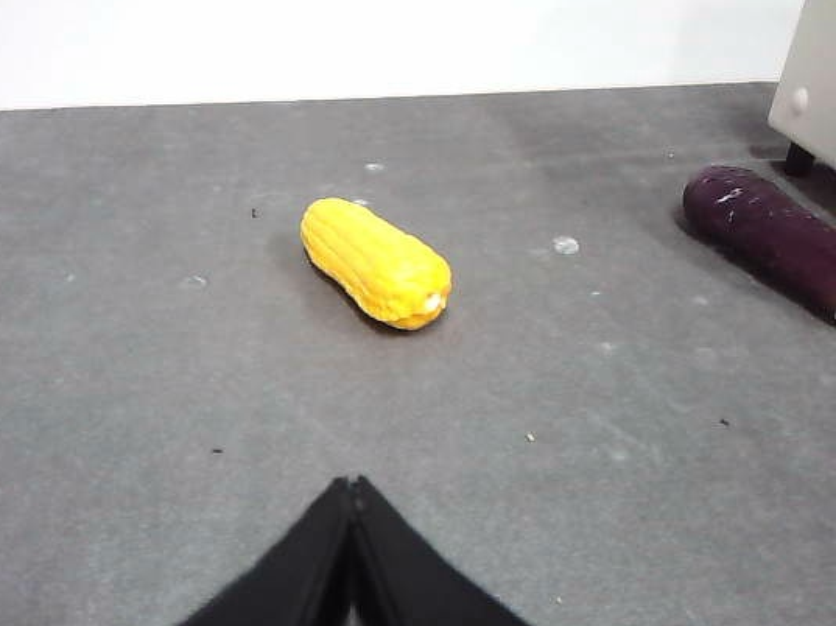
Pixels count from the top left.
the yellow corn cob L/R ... right
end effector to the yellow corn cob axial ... 9.8 inches
